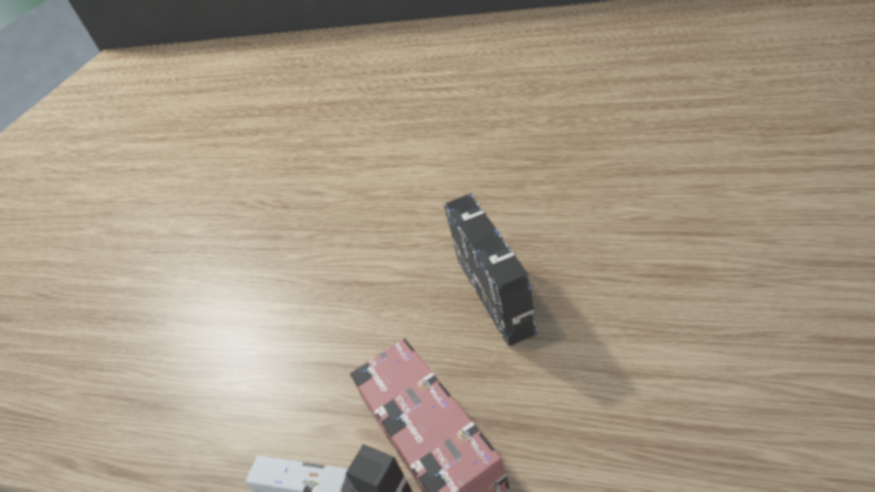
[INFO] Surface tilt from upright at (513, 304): 0 degrees
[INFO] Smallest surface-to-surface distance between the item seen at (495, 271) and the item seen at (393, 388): 3 inches
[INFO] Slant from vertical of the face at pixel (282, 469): 90 degrees
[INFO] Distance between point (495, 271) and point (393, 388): 5 inches
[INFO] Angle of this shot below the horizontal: 43 degrees
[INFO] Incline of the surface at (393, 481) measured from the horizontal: 90 degrees
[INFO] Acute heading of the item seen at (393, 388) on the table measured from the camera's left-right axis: 57 degrees
